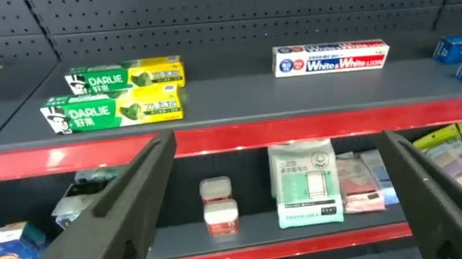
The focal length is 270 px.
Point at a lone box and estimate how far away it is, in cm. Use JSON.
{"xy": [331, 59], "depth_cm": 47.6}
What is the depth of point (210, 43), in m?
0.602
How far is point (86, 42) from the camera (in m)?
0.563
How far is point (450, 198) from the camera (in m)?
0.089
